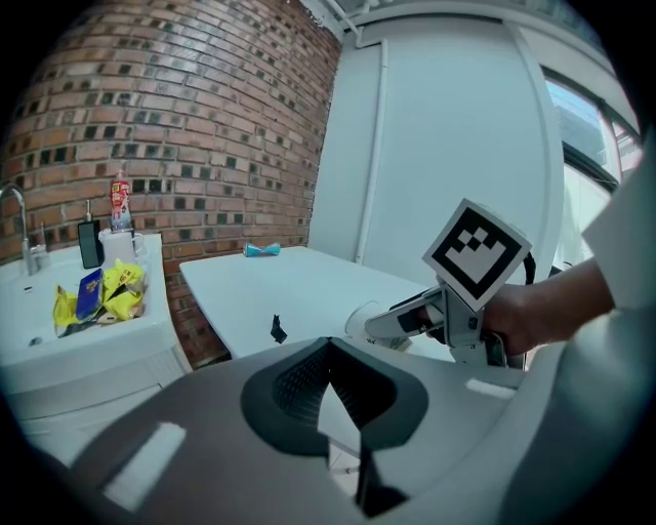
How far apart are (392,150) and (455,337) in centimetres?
90.9

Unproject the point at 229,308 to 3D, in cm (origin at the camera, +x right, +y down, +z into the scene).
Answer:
(-18.9, 8.9, 26.0)

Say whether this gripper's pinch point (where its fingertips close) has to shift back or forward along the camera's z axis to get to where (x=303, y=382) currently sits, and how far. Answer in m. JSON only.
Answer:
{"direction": "back", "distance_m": 0.036}

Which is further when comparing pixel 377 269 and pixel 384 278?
pixel 377 269

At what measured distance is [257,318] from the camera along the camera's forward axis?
25.5 centimetres

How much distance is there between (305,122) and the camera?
0.727m

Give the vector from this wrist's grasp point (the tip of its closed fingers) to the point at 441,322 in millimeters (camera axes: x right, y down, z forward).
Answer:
(97, 3, 9)

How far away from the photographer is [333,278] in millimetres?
493

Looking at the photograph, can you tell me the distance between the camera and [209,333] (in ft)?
2.095

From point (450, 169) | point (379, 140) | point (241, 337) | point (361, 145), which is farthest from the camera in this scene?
point (361, 145)

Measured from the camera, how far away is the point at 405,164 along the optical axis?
66.5 cm

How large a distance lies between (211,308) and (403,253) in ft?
2.637

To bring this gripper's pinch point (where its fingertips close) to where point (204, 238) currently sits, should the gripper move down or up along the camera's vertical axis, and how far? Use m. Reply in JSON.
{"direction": "up", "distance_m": 0.150}

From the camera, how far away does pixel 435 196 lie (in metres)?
0.623

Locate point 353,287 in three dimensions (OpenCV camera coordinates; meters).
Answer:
(0.074, 0.076, 0.448)

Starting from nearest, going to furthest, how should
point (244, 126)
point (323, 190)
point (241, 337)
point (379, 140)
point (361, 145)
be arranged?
point (241, 337), point (244, 126), point (379, 140), point (361, 145), point (323, 190)

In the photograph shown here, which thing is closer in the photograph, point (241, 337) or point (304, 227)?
point (241, 337)

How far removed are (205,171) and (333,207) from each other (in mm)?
693

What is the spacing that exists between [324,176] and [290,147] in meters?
0.287

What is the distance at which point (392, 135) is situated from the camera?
663 mm

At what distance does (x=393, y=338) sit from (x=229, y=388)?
7.06 inches

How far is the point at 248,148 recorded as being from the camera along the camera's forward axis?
1.809ft

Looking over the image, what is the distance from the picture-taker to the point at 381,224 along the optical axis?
78.9 centimetres

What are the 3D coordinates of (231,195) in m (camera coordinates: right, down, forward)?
(-0.418, -0.288, 0.575)

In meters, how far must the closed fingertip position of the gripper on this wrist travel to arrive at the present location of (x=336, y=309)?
0.224

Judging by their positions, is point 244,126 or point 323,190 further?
point 323,190

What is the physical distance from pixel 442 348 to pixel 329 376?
0.276m
